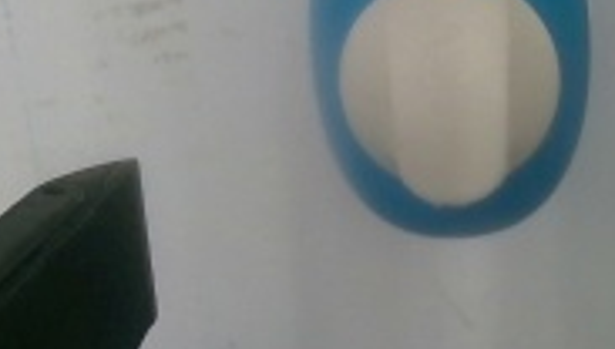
Operator: Point (401,149) to point (52,58), how far, in m? Number only.
Robot: 0.244
Operator: How far back from point (401,149) is point (327,307) along the optical axis, in m? Number only.
Robot: 0.211
Operator: Of the two, point (411,337) and point (613,72), which one is farther back?
Robot: point (411,337)
Operator: Looking at this photo, what's the depth of point (445,270), in m? Number only.
Robot: 0.304
